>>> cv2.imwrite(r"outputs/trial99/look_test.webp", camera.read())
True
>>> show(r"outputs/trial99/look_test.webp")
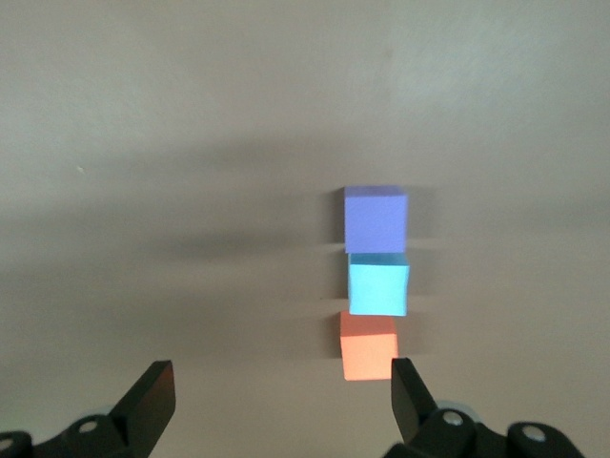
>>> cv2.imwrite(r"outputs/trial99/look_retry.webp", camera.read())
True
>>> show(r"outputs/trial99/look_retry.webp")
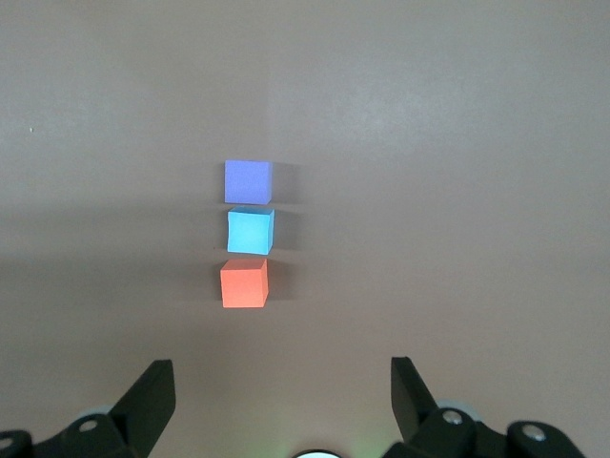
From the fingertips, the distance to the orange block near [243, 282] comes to 403 mm.
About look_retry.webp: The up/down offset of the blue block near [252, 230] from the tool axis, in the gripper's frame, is 16 mm up.
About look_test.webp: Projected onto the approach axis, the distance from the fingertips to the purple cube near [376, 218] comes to 203 mm.
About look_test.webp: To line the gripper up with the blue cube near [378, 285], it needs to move 88 mm to the right.
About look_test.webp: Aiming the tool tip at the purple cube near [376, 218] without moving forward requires 80 mm to the right and 49 mm up.
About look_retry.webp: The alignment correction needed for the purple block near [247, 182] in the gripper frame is 70 mm to the left and 85 mm up.
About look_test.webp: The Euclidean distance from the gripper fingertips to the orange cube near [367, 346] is 272 mm.
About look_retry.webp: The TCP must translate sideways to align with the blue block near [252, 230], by 66 mm to the left.
